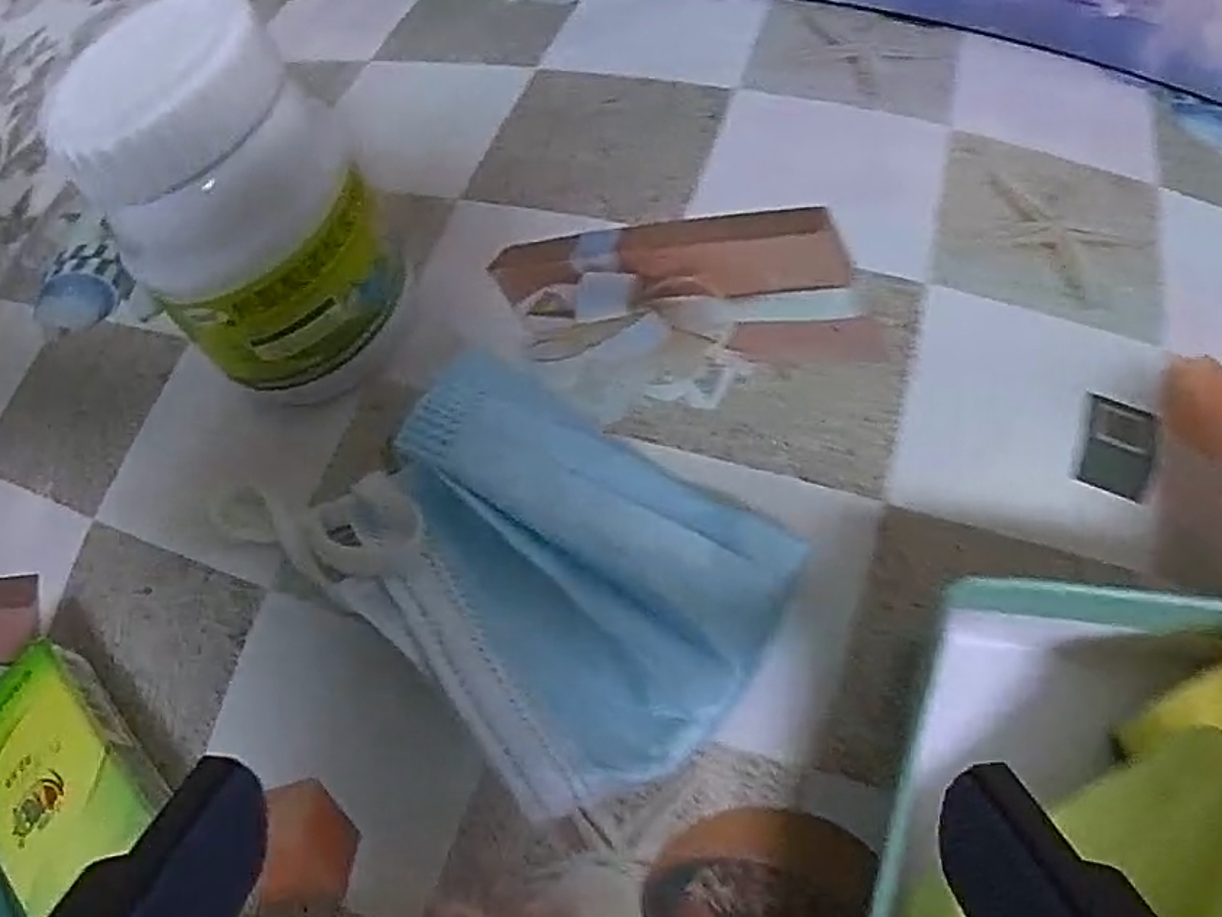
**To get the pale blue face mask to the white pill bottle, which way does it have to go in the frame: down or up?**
Up

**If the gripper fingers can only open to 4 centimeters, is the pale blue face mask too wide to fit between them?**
Yep

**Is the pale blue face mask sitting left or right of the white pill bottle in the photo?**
Right

